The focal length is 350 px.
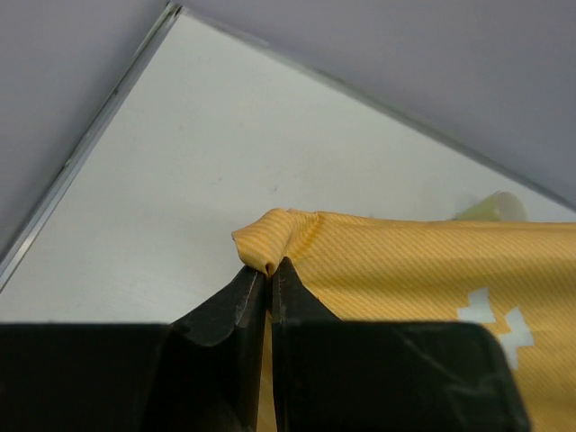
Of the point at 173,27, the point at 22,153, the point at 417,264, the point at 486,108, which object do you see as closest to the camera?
the point at 417,264

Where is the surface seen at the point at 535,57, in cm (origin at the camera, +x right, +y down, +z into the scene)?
(43.4, -28.5, 60.1)

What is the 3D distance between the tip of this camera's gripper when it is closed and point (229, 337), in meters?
0.087

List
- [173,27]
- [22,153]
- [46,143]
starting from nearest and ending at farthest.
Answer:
[22,153]
[46,143]
[173,27]

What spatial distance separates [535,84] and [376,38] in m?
0.306

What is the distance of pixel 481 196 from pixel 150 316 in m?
0.711

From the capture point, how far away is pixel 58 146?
0.520m

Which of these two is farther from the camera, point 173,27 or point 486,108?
point 486,108

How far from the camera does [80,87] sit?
0.511 meters

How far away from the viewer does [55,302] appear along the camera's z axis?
0.450 m

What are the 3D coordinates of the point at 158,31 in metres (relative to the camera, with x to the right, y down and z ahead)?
(-0.237, -0.360, 0.656)

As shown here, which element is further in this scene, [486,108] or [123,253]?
[486,108]

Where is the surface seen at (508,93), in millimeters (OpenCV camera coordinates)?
(437, -251, 677)

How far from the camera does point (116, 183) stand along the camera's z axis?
522mm

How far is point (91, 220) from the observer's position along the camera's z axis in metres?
0.496

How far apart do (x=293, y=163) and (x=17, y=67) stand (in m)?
0.409

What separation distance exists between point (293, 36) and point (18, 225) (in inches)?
22.97

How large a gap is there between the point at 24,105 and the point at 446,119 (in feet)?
2.514

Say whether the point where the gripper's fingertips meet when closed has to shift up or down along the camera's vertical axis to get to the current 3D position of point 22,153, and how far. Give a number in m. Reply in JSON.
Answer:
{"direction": "up", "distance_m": 0.104}

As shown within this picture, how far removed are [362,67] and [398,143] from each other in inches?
6.83

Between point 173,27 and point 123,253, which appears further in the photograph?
point 173,27

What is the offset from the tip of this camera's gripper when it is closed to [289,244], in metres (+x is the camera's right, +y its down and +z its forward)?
(0.007, -0.007, 0.000)

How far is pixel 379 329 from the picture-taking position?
0.110 ft

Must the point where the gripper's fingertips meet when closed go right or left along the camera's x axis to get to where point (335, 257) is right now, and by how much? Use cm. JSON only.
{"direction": "right", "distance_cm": 2.9}

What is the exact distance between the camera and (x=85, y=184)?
1.672 ft

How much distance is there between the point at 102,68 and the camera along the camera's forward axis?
0.551m

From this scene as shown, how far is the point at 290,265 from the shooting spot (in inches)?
5.01
